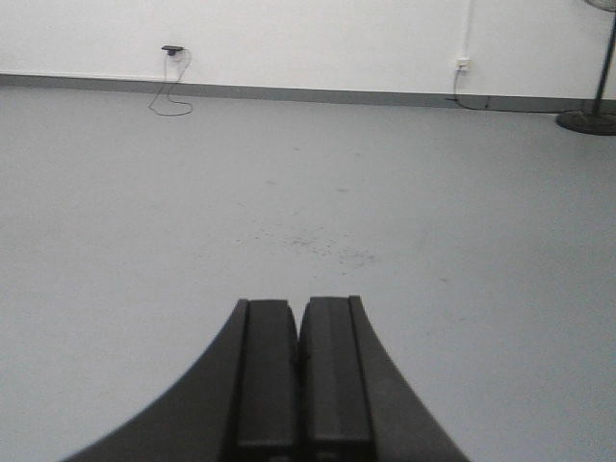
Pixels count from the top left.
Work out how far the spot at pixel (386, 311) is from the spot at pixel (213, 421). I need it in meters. Roughly 1.42 metres in a straight line.
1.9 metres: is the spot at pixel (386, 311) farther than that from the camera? nope
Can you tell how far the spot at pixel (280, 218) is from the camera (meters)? Roughly 1.99 metres from the viewpoint.
